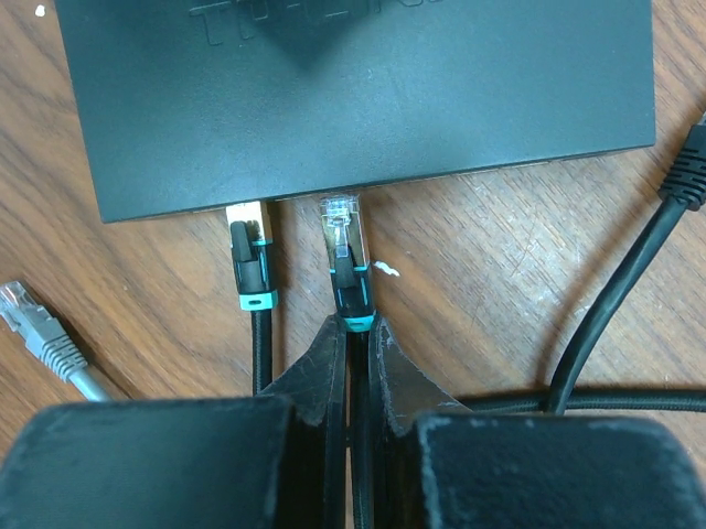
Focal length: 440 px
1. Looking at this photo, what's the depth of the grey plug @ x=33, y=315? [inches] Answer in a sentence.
The grey plug @ x=33, y=315 sits 6.2 in from the camera.
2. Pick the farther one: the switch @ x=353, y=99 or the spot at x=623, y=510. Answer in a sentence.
Of the switch @ x=353, y=99 and the spot at x=623, y=510, the more distant from the viewpoint is the switch @ x=353, y=99.
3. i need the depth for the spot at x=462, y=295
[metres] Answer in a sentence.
From the lens, the spot at x=462, y=295 is about 0.147 m away.
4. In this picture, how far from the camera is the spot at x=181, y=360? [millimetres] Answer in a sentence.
The camera is separated from the spot at x=181, y=360 by 165 mm.
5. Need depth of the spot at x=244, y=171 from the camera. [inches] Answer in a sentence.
In camera coordinates, the spot at x=244, y=171 has a depth of 4.6 in.
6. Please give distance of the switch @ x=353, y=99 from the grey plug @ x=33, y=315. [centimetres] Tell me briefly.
Straight-line distance, the switch @ x=353, y=99 to the grey plug @ x=33, y=315: 14.2 cm.
